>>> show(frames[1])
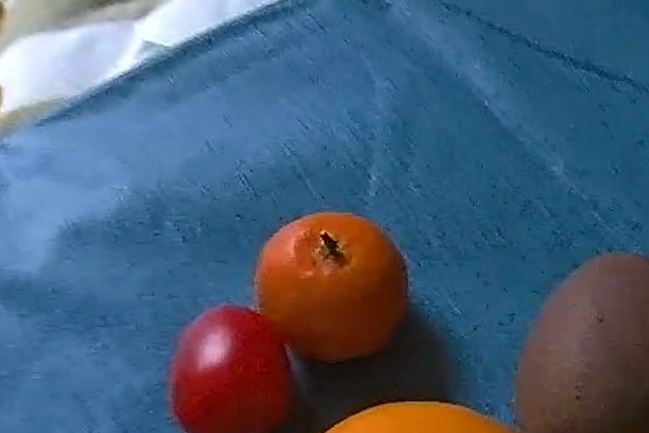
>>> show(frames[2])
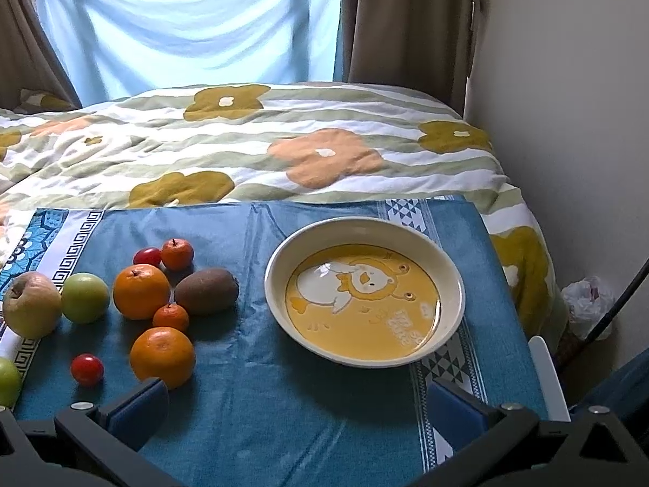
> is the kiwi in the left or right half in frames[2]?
Left.
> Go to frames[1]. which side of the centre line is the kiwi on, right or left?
Right.
